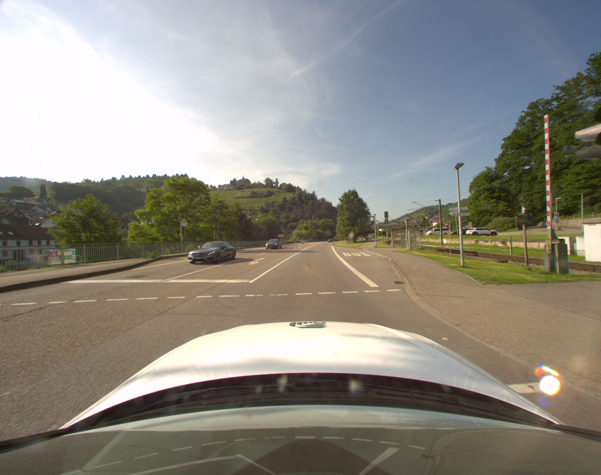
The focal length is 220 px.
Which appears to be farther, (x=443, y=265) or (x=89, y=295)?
(x=443, y=265)

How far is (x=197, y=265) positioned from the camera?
45.6ft

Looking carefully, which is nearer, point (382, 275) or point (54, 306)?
point (54, 306)

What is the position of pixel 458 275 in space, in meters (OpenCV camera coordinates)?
(5.59, 1.40, 8.18)

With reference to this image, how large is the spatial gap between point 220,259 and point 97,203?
49.4 ft

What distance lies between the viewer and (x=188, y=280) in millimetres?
8623

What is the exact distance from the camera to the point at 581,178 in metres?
39.8

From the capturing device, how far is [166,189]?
29.2 metres

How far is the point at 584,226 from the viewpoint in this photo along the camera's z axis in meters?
14.3

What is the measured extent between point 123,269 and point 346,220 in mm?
54990

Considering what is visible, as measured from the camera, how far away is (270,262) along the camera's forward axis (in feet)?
48.2

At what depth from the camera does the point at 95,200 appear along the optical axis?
793 inches

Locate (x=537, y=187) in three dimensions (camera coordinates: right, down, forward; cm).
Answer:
(5876, -1196, 5667)

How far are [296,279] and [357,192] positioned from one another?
59276mm

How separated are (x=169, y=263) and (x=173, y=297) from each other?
10.5 metres

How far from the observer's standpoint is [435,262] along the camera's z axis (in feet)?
39.4

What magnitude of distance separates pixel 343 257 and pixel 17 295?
16.4m

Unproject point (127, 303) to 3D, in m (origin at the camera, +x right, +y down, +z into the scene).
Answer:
(-4.29, 1.61, 5.44)

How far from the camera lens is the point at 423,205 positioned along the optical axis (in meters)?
36.3

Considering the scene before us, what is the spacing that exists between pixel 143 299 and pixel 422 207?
127 ft

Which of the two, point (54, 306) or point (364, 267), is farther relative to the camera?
point (364, 267)

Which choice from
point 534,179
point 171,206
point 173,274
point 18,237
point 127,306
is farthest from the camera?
point 18,237

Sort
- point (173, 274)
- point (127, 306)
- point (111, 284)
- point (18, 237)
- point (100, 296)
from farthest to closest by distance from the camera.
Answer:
point (18, 237), point (173, 274), point (111, 284), point (100, 296), point (127, 306)
